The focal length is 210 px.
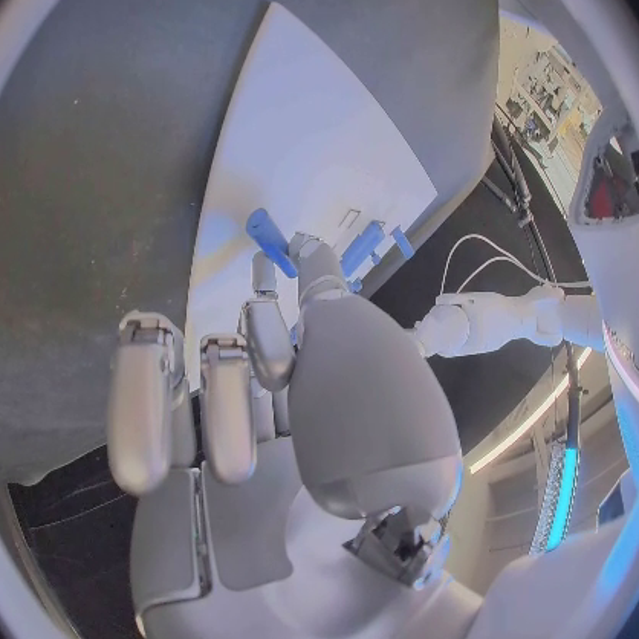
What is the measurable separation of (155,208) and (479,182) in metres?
0.894

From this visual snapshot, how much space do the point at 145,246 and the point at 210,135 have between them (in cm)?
6.1

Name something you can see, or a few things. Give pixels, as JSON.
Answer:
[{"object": "small blue peg", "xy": [271, 231]}]

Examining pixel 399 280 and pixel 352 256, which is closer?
pixel 352 256

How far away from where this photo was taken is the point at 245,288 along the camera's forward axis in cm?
18.4

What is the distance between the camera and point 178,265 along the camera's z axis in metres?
0.115

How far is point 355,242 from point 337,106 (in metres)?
0.126

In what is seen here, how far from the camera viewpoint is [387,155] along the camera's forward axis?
0.505ft

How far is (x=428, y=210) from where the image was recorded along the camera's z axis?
1.272 feet

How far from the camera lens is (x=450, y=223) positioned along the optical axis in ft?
2.176

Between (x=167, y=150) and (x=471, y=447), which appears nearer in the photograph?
(x=167, y=150)

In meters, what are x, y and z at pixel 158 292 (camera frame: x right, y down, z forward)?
(-0.112, -0.014, 0.117)

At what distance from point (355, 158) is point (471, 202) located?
74.5 centimetres

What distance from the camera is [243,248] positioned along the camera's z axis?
14.1 centimetres

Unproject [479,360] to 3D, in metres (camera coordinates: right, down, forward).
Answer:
(0.794, 0.164, 0.855)

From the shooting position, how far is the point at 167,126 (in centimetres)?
5.4

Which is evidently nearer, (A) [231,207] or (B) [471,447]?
(A) [231,207]

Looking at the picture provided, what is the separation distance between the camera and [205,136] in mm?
69
